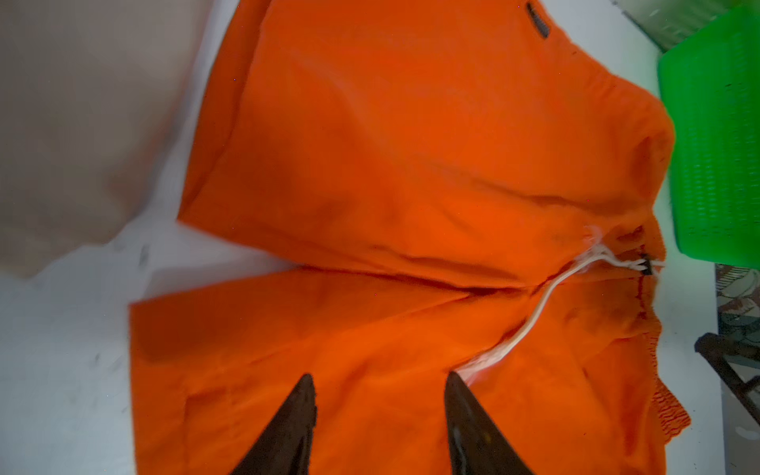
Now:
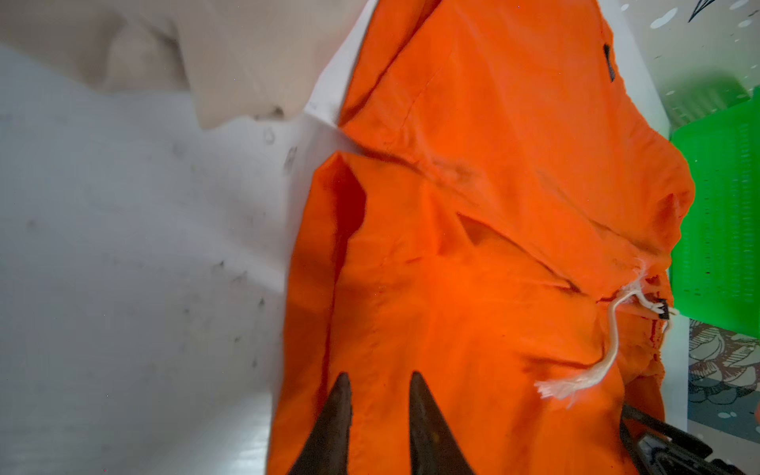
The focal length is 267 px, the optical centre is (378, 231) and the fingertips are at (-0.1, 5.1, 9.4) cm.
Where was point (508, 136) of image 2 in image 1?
[379, 160]
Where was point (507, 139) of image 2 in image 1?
[378, 164]
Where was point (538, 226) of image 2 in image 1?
[436, 234]
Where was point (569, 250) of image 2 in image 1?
[493, 243]
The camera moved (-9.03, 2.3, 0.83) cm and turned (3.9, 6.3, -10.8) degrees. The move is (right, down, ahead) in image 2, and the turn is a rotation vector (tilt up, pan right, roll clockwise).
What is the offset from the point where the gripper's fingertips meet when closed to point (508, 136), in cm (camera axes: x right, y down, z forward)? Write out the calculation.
In image 1: (379, 160)
Lens distortion: small
Without the rotation = (379, 160) rotated by (-3.9, -6.3, 10.8) degrees = (361, 178)
Shift in x = 361 - 508 = -147 px
Pixels from centre = 361 - 378 = -17 px
Depth = (focal length * move right - pixels from centre * move ahead) / shift = (267 * (-9.03) - (-17) * 0.83) / (-147) = (-2411.01 - (-14.11)) / (-147) = -2396.9 / (-147) = 16.3 cm
Right of the camera ~ 8.0 cm
Down from the camera ~ -5.4 cm
From the fingertips = (right, down, depth) - fingertips = (8.0, -5.4, 16.3) - (-0.1, 5.1, 9.4) = (8.1, -10.5, 6.9) cm
Between the fingers? no
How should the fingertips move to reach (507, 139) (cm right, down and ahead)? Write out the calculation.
In image 1: (378, 164)
Lens distortion: small
Without the rotation = (378, 164) rotated by (-3.9, -6.3, 10.8) degrees = (360, 181)
Shift in x = 360 - 507 = -147 px
Pixels from centre = 360 - 378 = -18 px
Depth = (focal length * move right - pixels from centre * move ahead) / shift = (267 * (-9.03) - (-18) * 0.83) / (-147) = (-2411.01 - (-14.94)) / (-147) = -2396.07 / (-147) = 16.3 cm
Right of the camera ~ 7.9 cm
Down from the camera ~ -5.3 cm
From the fingertips = (right, down, depth) - fingertips = (7.9, -5.3, 16.3) - (-0.1, 5.1, 9.4) = (8.0, -10.4, 6.9) cm
Between the fingers? no
